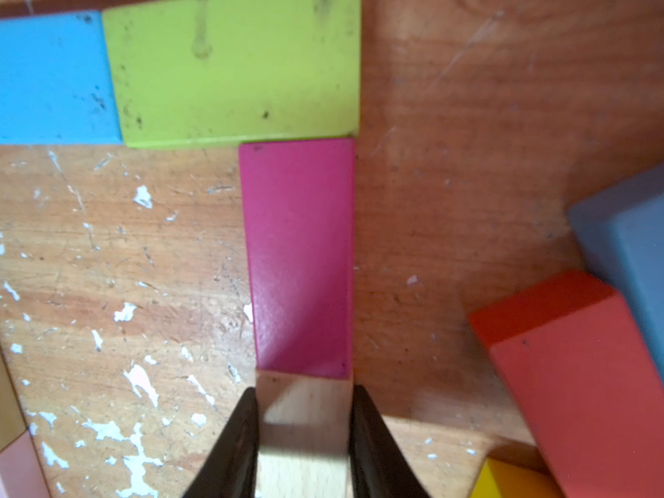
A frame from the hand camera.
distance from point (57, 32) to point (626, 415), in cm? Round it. 17 centimeters
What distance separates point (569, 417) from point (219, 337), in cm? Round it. 10 centimeters
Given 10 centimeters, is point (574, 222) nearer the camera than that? yes
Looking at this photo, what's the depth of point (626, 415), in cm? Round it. 8 centimeters
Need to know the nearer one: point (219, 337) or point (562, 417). point (562, 417)
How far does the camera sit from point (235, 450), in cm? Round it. 7 centimeters
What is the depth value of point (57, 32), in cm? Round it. 6 centimeters
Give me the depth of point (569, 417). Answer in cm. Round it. 8 centimeters
